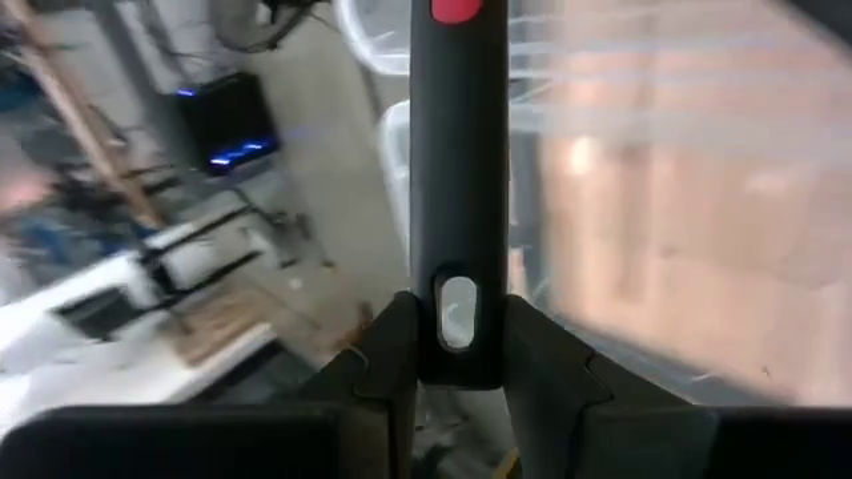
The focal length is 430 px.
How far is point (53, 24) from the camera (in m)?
2.187
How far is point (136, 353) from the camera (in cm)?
331.0
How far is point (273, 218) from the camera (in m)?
3.350
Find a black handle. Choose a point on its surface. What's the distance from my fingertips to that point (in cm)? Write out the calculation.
Where the fingertips would meet: pixel (469, 319), depth ≈ 11.0 cm
Black handle: pixel (459, 44), depth ≈ 9.2 cm
Forward = object depth - fingertip depth = 9.2 - 11.0 = -1.8 cm
Right of the fingertips ≈ -0.4 cm
Down from the fingertips ≈ -6.2 cm
Distance = √(forward² + right² + down²) = √((-1.8)² + (-0.4)² + (-6.2)²) = 6.5 cm
